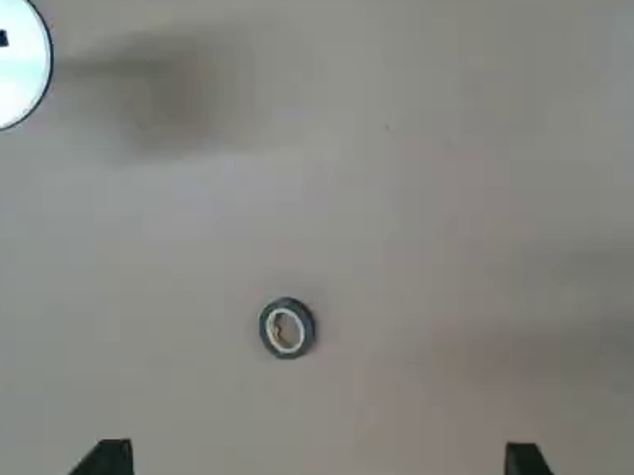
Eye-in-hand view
Guess how far the surface at x=579, y=352 is from the lens. Answer in a sentence.

Measured from the camera, the surface at x=579, y=352 is 554 mm away.

Guess how far the surface at x=521, y=213 is from the lens. Answer in a sentence.

Measured from the camera, the surface at x=521, y=213 is 553 mm away.

Guess how far the surface at x=574, y=341 is from the lens. Answer in a sentence.

Measured from the camera, the surface at x=574, y=341 is 554 mm away.

Guess how far the surface at x=184, y=114 is from the lens. Answer in a sentence.

Measured from the camera, the surface at x=184, y=114 is 593 mm away.

Guess how far the surface at x=334, y=329 is from the lens. Answer in a sentence.

Measured from the camera, the surface at x=334, y=329 is 585 mm away.

